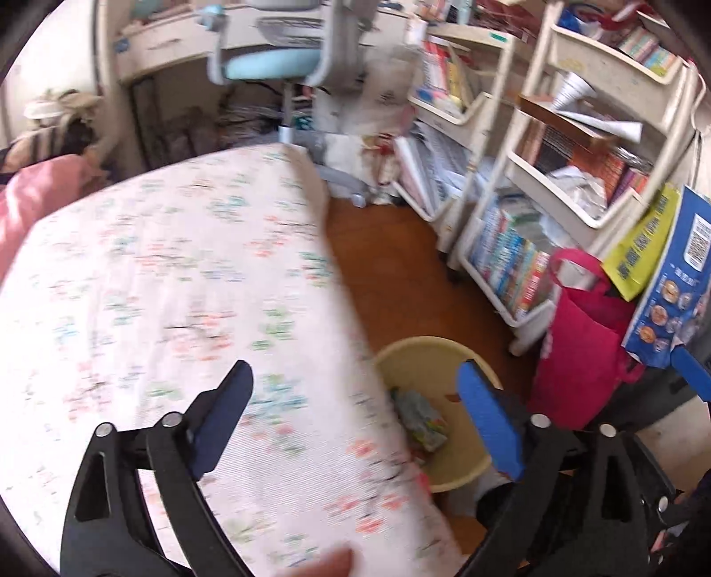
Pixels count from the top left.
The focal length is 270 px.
The straight-line distance between the bin at [445, 364] and the printed packet at [420, 420] is 12.4 cm.
The spot at [292, 75] and the spot at [457, 306] are 74.7 cm apart.
From the spot at [554, 188] to the spot at [250, 197] it is 48.3 cm.
The distance of the spot at [269, 448] from the spot at [573, 369] is about 51.7 cm.
Ranking the spot at [250, 197] and the bin at [445, 364] by depth, the farther comes out as the bin at [445, 364].
The printed packet at [420, 420] appears at a camera distance of 43.6 cm.
